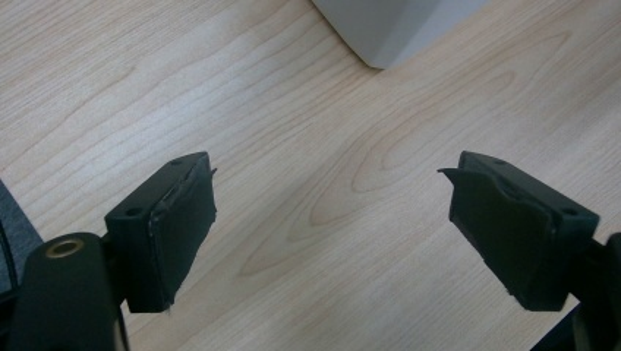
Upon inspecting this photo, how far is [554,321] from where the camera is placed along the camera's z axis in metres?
0.184

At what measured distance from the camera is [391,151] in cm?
18.7

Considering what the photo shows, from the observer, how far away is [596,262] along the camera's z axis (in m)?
0.066

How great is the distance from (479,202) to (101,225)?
179 millimetres

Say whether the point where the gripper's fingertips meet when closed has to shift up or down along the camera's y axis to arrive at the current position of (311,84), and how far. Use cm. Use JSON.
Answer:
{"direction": "up", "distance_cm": 5.6}

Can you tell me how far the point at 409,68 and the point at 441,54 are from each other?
0.076 feet

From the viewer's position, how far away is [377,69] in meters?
0.192

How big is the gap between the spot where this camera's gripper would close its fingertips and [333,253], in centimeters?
7.8

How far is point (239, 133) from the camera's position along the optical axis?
181mm

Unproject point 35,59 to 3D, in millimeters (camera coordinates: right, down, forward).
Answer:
(-154, -65, 177)

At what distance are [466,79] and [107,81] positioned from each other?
0.212m

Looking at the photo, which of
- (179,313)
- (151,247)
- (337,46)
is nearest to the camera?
(151,247)

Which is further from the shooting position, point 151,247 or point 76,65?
point 76,65

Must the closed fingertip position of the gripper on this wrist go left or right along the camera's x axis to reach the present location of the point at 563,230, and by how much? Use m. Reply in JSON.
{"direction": "right", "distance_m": 0.043}

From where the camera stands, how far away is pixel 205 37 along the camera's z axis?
18.6cm

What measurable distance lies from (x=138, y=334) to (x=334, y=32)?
0.658 feet

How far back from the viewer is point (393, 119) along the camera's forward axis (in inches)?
7.44

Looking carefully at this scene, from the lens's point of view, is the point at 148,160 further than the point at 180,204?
Yes

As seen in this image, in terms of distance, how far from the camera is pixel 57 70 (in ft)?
0.580

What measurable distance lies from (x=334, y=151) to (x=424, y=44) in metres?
0.077

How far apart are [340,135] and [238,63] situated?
0.240 ft

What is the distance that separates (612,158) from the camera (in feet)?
0.652

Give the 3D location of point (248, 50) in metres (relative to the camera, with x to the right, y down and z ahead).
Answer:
(-0.037, -0.074, 0.187)

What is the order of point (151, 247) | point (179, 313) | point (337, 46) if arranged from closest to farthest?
1. point (151, 247)
2. point (179, 313)
3. point (337, 46)

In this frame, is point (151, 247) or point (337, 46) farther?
point (337, 46)

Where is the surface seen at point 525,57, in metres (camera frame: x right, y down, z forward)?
(0.137, -0.076, 0.202)

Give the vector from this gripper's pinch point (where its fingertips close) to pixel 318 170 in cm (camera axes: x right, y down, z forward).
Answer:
(-0.5, -0.5, 7.0)
